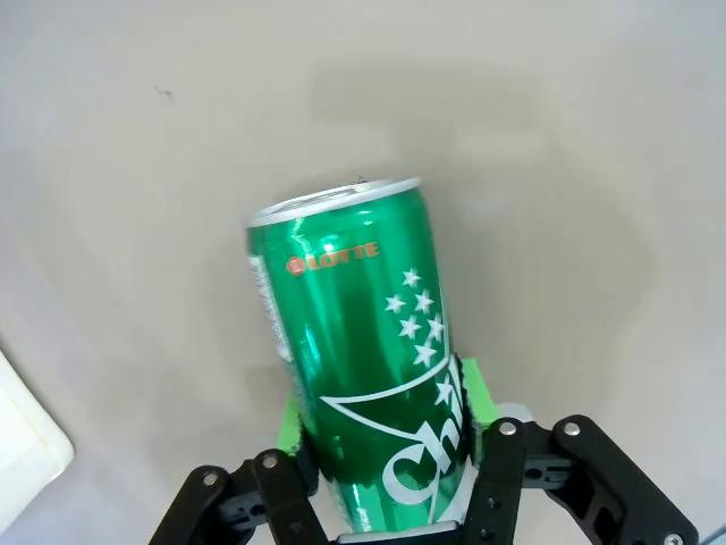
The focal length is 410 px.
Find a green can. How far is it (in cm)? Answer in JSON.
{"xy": [344, 258], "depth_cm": 9.5}
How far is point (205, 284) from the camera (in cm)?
15.4
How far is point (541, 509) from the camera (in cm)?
17.3
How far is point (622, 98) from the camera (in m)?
0.12
